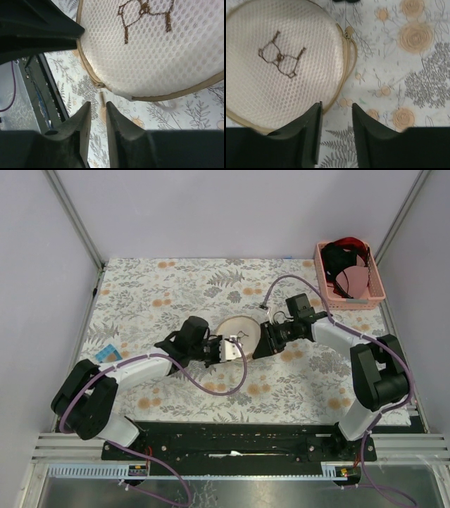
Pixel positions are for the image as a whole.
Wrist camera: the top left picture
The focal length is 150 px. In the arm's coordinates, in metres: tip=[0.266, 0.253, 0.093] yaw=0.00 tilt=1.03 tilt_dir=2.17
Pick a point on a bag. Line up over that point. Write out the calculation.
Bag: pixel (173, 52)
Where the gripper would land: (106, 102)
Gap right in the image ≈ 0.065 m
Gap up in the image ≈ 0.045 m
Image right, in the arm's axes = (cos(yaw), sin(yaw)) = (cos(0.00), sin(0.00)) = (1.000, 0.000)
Image up, in the arm's axes = (-sin(yaw), cos(yaw)) = (0.000, 1.000)
Move = gap right * image right + gap up * image up = 0.065 * (1.000, 0.000) + 0.045 * (0.000, 1.000) = (0.065, 0.045) m
Goal = tip + move = (0.266, 0.253) + (0.065, 0.045) = (0.331, 0.298) m
Distance to move = sqrt(0.065^2 + 0.045^2) = 0.079 m
Lined up before moving (within 0.02 m)? 0.079 >= 0.02, so no
